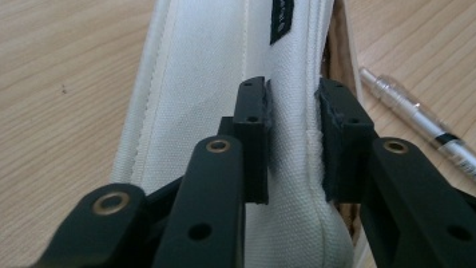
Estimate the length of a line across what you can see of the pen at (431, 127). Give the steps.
Real span ~ 1.3 cm
Edges: (424, 137), (438, 120)
Apparent span = sqrt((438 - 424)**2 + (137 - 120)**2) = 22 px
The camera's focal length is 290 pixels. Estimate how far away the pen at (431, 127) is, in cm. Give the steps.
Distance = focal length * real span / apparent span = 290 * 1.3 / 22 = 17.1 cm
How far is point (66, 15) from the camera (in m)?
0.178
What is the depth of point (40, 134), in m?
0.144
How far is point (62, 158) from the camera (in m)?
0.140
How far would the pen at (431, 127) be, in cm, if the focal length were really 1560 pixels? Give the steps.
Distance = focal length * real span / apparent span = 1560 * 1.3 / 22 = 92.2 cm
